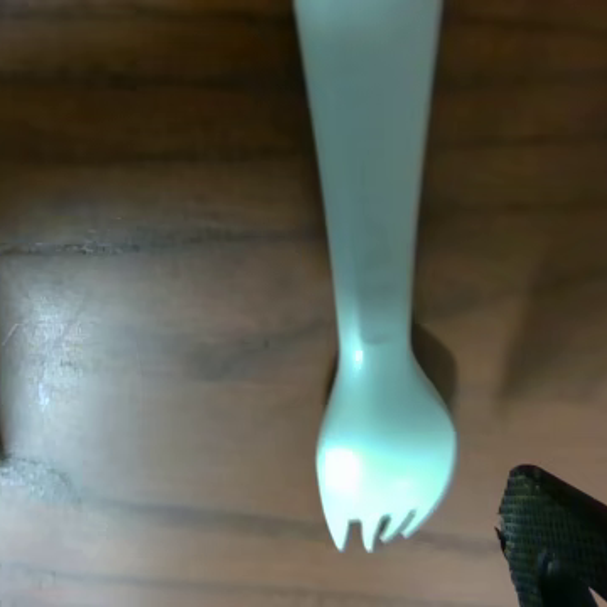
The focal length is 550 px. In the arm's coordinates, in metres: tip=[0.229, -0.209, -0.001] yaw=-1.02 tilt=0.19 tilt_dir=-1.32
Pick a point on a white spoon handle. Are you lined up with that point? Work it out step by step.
White spoon handle: at (370, 39)
Going straight down, the gripper lands at: (225, 445)
Offset right in the picture ≈ 0.019 m
Offset up in the picture ≈ 0.073 m
Picture right, in the arm's axes = (cos(yaw), sin(yaw)) = (cos(-1.02), sin(-1.02)) = (0.523, -0.852)
Picture up, in the arm's axes = (-sin(yaw), cos(yaw)) = (0.852, 0.523)
Move = offset right × picture right + offset up × picture up = 0.019 × (0.523, -0.852) + 0.073 × (0.852, 0.523) = (0.072, 0.022) m
Target = tip + move = (0.229, -0.209) + (0.072, 0.022) = (0.301, -0.187) m
Distance to move = √(0.072² + 0.022²) = 0.075 m
Lined up (within 0.02 m)? 0.075 ≥ 0.02, so no
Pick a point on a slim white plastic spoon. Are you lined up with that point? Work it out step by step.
Slim white plastic spoon: at (385, 452)
Going straight down, the gripper lands at: (225, 445)
Offset right in the picture ≈ 0.028 m
Offset up in the picture ≈ 0.004 m
Picture right, in the arm's axes = (cos(yaw), sin(yaw)) = (cos(-1.02), sin(-1.02)) = (0.523, -0.852)
Picture up, in the arm's axes = (-sin(yaw), cos(yaw)) = (0.852, 0.523)
Move = offset right × picture right + offset up × picture up = 0.028 × (0.523, -0.852) + 0.004 × (0.852, 0.523) = (0.018, -0.022) m
Target = tip + move = (0.229, -0.209) + (0.018, -0.022) = (0.247, -0.231) m
Distance to move = √(0.018² + (-0.022)²) = 0.028 m
Lined up (within 0.02 m)? 0.028 ≥ 0.02, so no
